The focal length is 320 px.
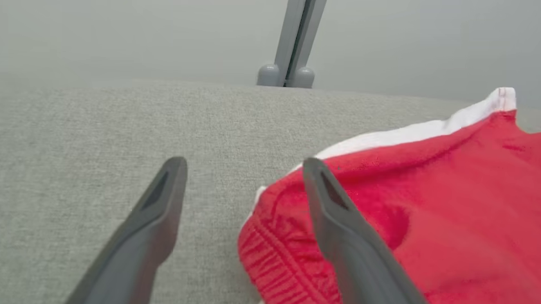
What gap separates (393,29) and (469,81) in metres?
0.237

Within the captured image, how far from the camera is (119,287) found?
0.062 m

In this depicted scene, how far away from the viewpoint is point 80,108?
0.221 metres

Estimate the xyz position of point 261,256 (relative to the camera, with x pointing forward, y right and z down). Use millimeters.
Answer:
(121, -4, 40)

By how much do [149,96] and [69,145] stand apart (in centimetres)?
8.2

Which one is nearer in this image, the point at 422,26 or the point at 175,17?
the point at 175,17

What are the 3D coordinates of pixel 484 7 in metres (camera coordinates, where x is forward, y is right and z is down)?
(0.567, 0.386, -0.261)

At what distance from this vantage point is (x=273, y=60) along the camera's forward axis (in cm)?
58.6

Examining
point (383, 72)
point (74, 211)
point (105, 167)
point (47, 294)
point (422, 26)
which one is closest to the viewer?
point (47, 294)

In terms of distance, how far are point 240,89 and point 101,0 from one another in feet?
1.127

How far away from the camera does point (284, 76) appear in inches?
24.18

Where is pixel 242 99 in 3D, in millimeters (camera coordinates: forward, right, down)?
(274, -24, -46)

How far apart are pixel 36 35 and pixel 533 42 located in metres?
0.925

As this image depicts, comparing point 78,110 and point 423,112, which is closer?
point 78,110

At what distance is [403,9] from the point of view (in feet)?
1.805

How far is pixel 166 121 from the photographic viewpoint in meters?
0.223

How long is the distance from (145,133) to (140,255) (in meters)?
0.154

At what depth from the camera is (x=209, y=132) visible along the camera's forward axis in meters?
0.220

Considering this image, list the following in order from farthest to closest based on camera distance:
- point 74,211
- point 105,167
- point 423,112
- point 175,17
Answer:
point 175,17, point 423,112, point 105,167, point 74,211

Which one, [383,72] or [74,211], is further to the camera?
[383,72]

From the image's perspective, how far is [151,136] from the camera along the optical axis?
8.08 inches

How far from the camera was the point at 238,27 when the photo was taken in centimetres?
53.2

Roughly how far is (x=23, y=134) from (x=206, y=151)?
116 millimetres
